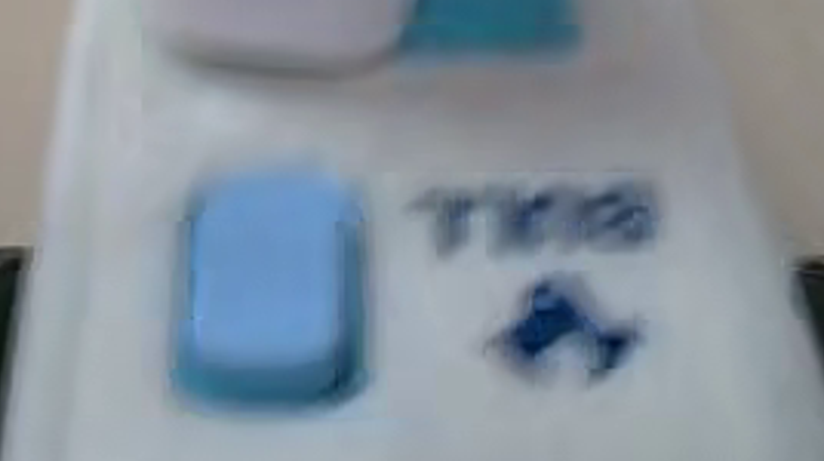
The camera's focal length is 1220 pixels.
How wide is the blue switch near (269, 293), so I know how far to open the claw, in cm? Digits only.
1.3
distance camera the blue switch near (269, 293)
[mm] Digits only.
81
